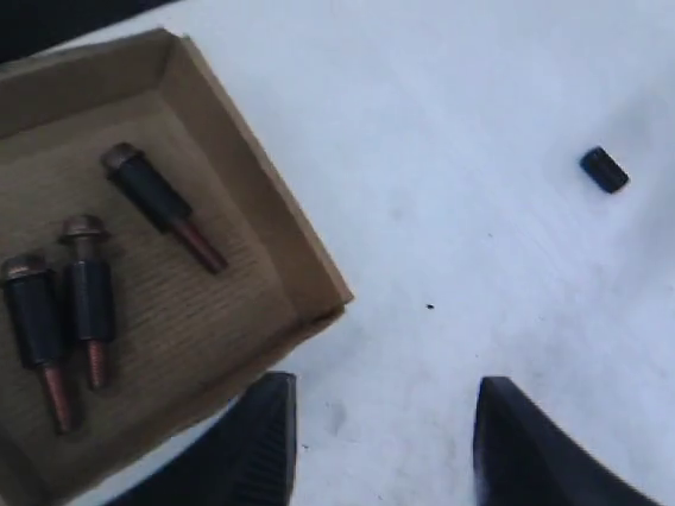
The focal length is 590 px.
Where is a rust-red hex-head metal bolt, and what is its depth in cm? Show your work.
Location: (88, 273)
Edge pixels: (82, 215), (96, 390)
Apparent size = sqrt((96 - 82)^2 + (390 - 215)^2) = 176 px
Real size ≈ 7.3 cm
Distance from the camera = focal length * real size / apparent size = 590 * 7.3 / 176 = 24.5 cm
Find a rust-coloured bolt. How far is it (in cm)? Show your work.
Location: (25, 273)
Edge pixels: (21, 255), (61, 434)
Apparent size = sqrt((61 - 21)^2 + (434 - 255)^2) = 183 px
Real size ≈ 7.3 cm
Distance from the camera = focal length * real size / apparent size = 590 * 7.3 / 183 = 23.5 cm
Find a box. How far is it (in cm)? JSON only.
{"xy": [199, 333], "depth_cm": 27.3}
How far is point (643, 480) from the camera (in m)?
0.372
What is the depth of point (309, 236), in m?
0.276
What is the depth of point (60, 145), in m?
0.267
